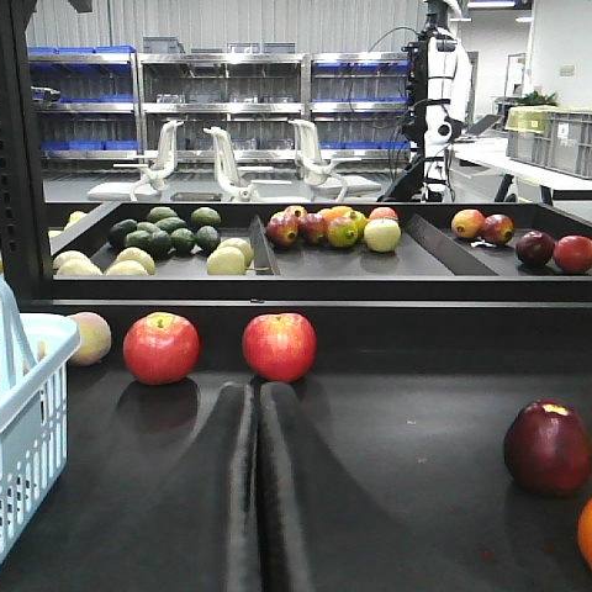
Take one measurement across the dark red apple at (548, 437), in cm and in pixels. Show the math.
True span: about 8.5 cm
Endpoints: (548, 401), (548, 495)
Span in the image = 495 - 401 = 94 px
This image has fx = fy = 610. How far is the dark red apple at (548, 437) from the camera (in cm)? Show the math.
Depth = focal length * true span / span in the image = 610 * 8.5 / 94 = 55.2 cm
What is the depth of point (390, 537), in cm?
6.9
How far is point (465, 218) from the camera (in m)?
1.55
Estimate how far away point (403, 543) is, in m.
0.07
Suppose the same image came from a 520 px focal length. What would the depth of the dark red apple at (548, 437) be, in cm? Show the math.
Depth = focal length * true span / span in the image = 520 * 8.5 / 94 = 47.0 cm
